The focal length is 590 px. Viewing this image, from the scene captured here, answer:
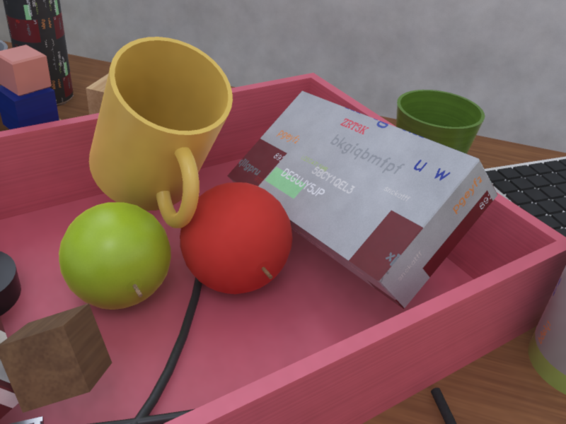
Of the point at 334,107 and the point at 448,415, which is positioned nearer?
the point at 448,415

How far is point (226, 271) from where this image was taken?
1.246 feet

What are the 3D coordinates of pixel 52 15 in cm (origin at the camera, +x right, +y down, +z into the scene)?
(-23.0, -19.7, 58.6)

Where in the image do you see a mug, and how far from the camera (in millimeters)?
(151, 150), 367 millimeters

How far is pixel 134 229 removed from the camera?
0.37 m

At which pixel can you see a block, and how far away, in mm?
(24, 70), 450 mm

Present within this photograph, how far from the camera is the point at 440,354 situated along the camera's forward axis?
1.165 feet

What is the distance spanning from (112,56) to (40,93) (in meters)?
0.52

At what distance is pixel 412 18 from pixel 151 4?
38.5 cm

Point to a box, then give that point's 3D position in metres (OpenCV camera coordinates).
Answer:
[368, 191], at (0.057, -0.013, 0.388)

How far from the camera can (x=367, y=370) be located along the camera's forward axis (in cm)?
31.3

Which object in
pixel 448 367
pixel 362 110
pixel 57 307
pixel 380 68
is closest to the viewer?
pixel 448 367

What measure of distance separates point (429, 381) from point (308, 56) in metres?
0.59

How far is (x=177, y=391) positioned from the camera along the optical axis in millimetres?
352

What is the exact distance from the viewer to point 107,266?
0.36 meters

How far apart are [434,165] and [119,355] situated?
0.23 metres

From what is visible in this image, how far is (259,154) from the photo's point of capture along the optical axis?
0.48 metres

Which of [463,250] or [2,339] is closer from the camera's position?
[2,339]

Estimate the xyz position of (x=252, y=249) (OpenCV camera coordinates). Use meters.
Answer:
(-0.020, 0.024, 0.378)

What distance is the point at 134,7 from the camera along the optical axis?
0.89 meters
